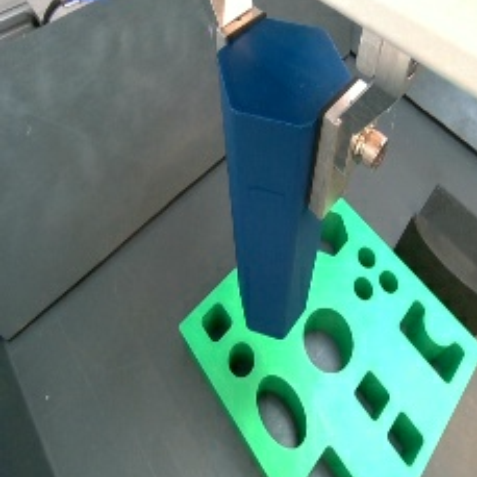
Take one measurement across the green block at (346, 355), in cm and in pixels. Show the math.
True span ≈ 22.9 cm
Edge pixels: (251, 445), (421, 285)
Span in the image = √((421 − 251)² + (445 − 285)²) = 233 px
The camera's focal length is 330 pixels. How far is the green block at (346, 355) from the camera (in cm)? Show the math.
Distance = focal length × true span / span in the image = 330 × 22.9 / 233 = 32.4 cm
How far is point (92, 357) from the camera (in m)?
0.370
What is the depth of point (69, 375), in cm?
36.0
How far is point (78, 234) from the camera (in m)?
0.396
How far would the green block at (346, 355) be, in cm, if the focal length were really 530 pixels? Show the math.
Distance = focal length × true span / span in the image = 530 × 22.9 / 233 = 52.1 cm
